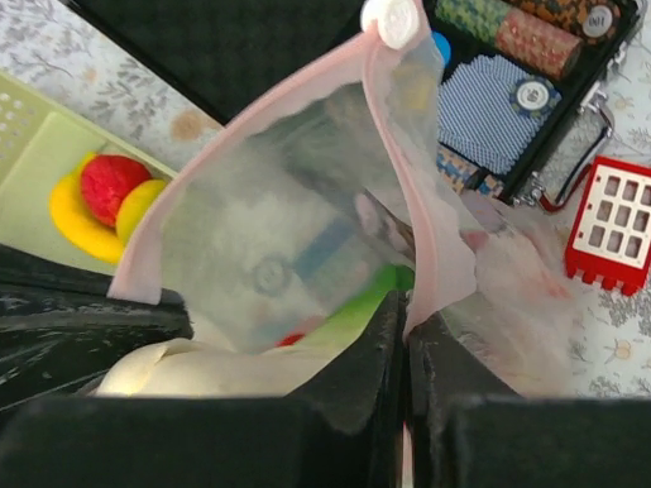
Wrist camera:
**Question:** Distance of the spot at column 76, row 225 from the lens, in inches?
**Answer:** 22.8 inches

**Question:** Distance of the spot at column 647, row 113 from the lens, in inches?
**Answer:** 17.3 inches

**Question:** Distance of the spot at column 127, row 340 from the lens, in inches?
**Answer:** 6.9 inches

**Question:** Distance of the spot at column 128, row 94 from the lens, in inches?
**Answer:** 25.5 inches

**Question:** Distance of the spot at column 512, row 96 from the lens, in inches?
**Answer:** 18.0 inches

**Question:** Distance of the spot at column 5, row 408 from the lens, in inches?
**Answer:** 6.7 inches

